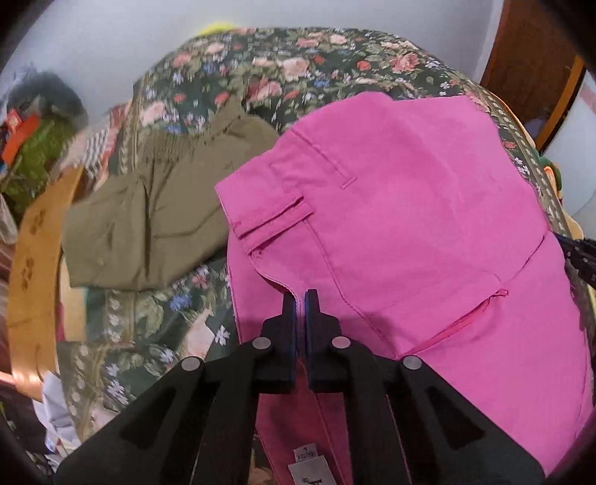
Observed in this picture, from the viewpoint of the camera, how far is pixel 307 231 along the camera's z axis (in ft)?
0.436

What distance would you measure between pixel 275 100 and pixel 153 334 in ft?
0.997

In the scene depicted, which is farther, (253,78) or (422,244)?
(253,78)

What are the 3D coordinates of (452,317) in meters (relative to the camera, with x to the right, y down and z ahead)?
(0.083, 0.042, 0.099)

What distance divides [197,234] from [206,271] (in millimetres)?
38

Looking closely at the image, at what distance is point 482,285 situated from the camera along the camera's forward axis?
0.352 feet

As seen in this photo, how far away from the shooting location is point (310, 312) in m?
0.093

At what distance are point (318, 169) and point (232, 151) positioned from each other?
0.129m

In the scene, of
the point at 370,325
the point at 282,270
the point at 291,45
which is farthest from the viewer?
the point at 291,45

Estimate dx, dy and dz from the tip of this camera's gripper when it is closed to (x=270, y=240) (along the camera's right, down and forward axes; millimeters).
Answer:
(-17, -34, 5)

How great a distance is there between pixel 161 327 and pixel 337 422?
0.180 metres

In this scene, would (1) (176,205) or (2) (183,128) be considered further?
(2) (183,128)

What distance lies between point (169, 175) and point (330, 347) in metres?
0.279

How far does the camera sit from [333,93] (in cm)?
19.4

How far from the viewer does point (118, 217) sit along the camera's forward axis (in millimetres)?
222

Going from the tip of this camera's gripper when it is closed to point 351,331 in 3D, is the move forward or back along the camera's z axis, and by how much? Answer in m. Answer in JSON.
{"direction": "back", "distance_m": 0.027}

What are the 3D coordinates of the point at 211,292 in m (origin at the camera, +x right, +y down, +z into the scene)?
(-0.081, 0.048, 0.196)

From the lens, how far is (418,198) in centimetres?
13.3

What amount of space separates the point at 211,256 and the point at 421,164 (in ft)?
0.637

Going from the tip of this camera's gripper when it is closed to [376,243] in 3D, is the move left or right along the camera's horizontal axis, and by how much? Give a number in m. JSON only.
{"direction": "right", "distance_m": 0.043}

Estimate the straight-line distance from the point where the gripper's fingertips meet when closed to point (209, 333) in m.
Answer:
0.068

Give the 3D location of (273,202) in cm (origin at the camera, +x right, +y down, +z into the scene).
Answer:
(-1.6, -2.4, 14.4)

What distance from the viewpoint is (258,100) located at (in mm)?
302

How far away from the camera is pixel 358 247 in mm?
124

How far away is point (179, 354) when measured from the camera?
165 millimetres

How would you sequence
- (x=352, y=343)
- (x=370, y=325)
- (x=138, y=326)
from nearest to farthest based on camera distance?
(x=352, y=343) < (x=370, y=325) < (x=138, y=326)

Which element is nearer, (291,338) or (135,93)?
(291,338)
